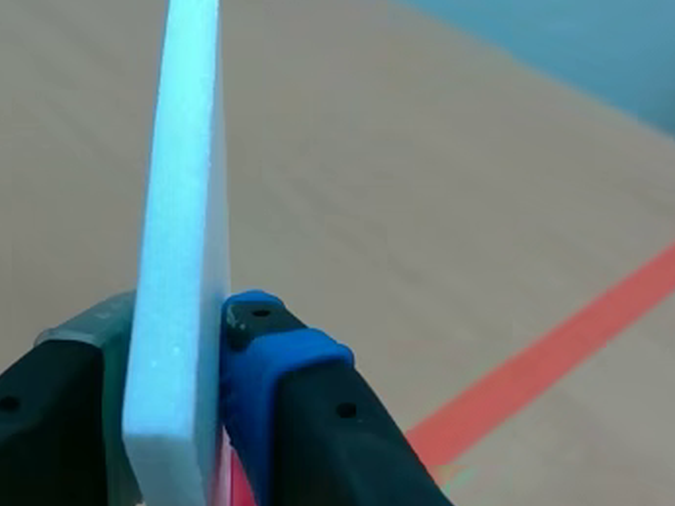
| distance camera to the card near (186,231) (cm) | 9.4 |
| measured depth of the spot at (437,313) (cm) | 36.5 |
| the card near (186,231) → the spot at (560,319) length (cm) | 30.6 |
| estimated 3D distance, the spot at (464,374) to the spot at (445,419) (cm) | 2.9 |
